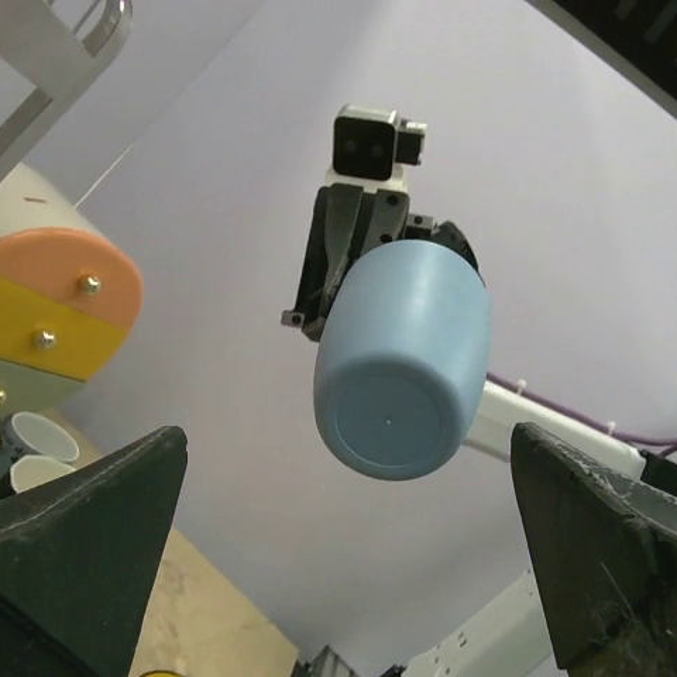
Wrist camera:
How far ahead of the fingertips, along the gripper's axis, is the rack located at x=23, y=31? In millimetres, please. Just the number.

177

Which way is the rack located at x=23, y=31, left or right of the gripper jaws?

left

